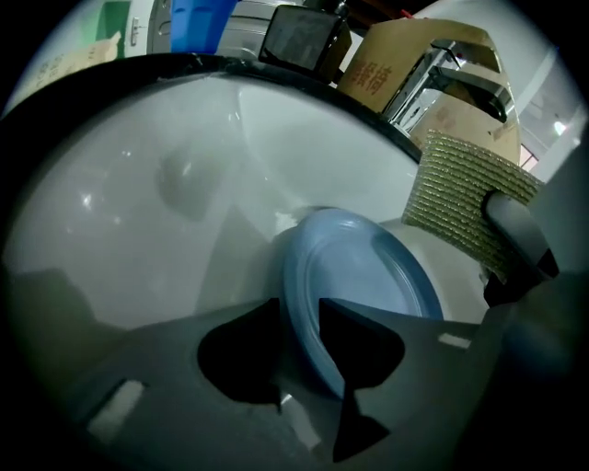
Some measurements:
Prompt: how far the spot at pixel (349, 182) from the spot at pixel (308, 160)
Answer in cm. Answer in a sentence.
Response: I get 6.3 centimetres.

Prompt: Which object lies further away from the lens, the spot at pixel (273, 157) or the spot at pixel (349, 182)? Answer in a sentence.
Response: My answer is the spot at pixel (349, 182).

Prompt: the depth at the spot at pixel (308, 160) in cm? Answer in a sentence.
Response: It's roughly 15.2 centimetres from the lens.

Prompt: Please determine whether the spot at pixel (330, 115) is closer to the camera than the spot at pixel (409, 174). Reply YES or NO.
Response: YES.

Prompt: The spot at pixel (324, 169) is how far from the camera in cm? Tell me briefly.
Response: Somewhere near 16.0 centimetres.

